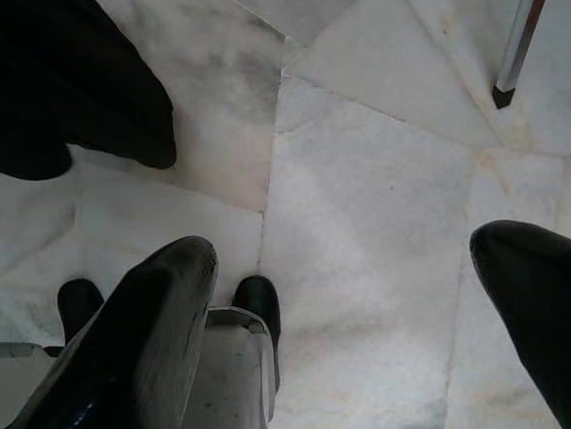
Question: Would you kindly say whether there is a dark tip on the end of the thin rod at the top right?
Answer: Yes, there is

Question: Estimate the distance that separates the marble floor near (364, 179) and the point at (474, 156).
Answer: Between the marble floor near (364, 179) and the point at (474, 156), the distance is 18.1 cm.

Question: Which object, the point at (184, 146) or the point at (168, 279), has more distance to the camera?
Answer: Of the point at (184, 146) and the point at (168, 279), the one with the larger depth is the point at (184, 146).

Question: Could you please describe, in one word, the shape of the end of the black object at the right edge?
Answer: Rounded

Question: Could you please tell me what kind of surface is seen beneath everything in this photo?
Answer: A pale stone tile floor

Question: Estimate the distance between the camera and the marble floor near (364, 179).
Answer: The distance from the camera to the marble floor near (364, 179) is 62.7 cm.

